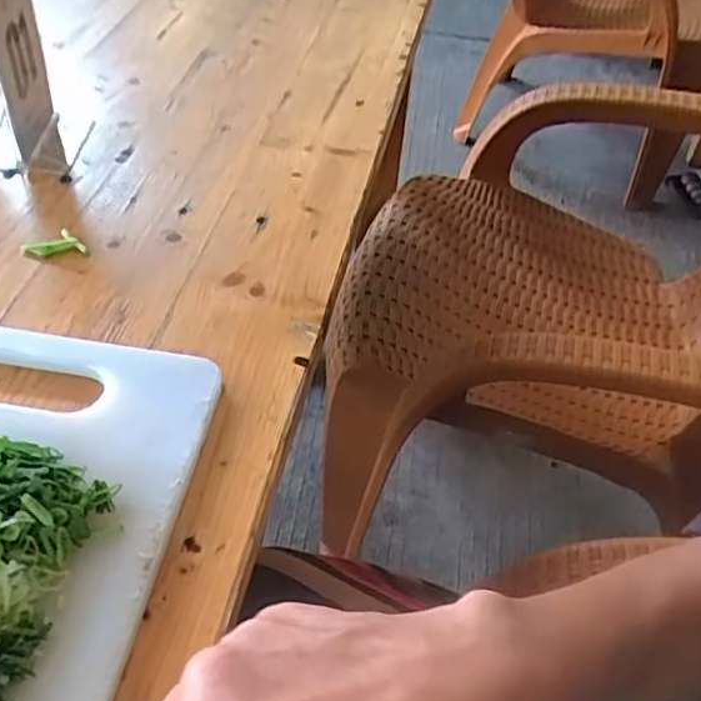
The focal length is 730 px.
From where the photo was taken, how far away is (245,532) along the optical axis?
337mm

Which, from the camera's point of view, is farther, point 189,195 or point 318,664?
point 189,195

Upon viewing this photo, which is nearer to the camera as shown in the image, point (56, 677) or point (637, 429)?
point (56, 677)

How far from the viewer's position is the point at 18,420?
1.185ft

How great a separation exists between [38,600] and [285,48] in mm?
562

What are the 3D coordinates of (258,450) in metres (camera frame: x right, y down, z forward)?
(-0.048, 0.052, 0.372)

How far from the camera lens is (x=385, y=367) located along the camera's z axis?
31.32 inches

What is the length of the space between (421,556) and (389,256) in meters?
0.415

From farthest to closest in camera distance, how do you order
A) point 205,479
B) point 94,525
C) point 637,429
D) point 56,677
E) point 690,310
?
point 690,310 → point 637,429 → point 205,479 → point 94,525 → point 56,677

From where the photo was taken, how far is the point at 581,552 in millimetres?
520

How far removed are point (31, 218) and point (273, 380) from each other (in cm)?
21.6

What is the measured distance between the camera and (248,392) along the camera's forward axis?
0.402 meters

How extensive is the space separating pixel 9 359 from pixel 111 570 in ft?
0.509

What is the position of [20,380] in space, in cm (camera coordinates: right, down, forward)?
(-17.9, 1.7, 39.4)

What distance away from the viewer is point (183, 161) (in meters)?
0.563

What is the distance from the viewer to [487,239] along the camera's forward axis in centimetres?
104.2

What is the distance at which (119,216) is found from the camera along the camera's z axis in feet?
1.660

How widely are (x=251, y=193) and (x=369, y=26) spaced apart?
1.000 feet

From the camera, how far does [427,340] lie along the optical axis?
861 mm

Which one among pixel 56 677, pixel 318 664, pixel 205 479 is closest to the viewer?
pixel 318 664

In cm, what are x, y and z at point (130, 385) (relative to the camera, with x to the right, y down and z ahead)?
(-11.6, 1.9, 38.4)

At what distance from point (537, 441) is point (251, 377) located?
1.537 ft

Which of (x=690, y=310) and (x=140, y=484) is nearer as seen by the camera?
(x=140, y=484)
